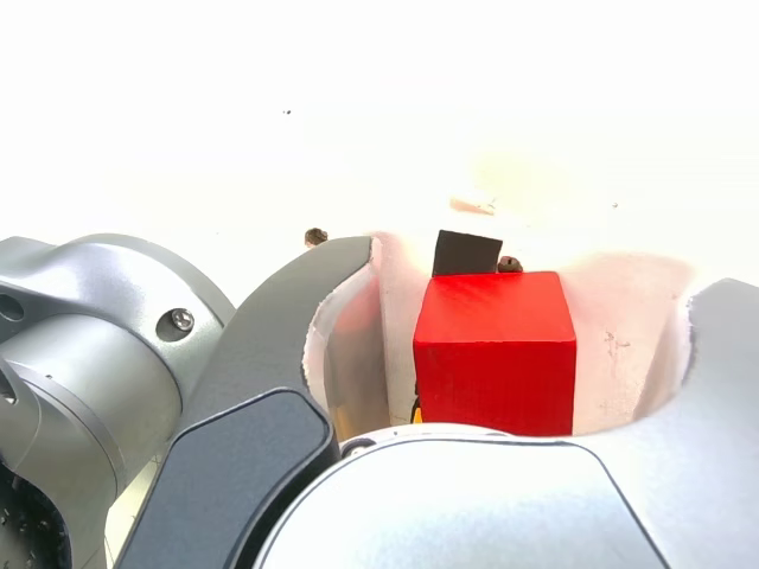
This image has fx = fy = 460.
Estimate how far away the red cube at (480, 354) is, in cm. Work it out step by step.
True span ≈ 3.9 cm
Edges: (414, 354), (575, 354)
Span in the image = 575 - 414 = 161 px
Depth = focal length · true span / span in the image = 460 · 3.9 / 161 = 11.1 cm
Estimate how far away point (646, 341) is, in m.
0.148
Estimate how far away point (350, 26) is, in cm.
12.8
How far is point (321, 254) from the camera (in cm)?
10.7
